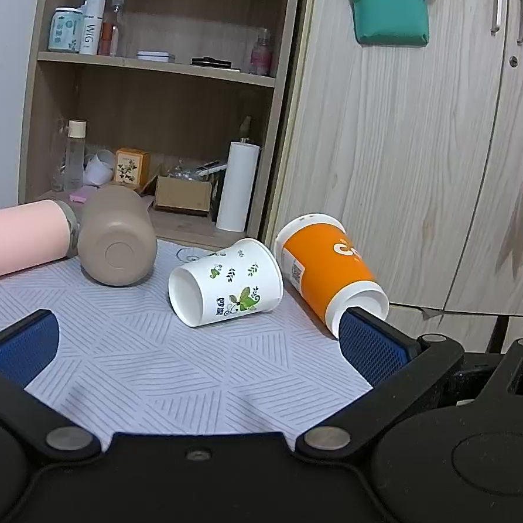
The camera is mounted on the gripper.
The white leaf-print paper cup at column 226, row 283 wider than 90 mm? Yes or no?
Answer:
No.
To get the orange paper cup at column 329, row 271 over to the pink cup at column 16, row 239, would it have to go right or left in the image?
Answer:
left
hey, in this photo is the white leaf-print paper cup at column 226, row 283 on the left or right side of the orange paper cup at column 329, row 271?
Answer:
left
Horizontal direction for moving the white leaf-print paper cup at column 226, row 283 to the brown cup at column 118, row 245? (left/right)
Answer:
left
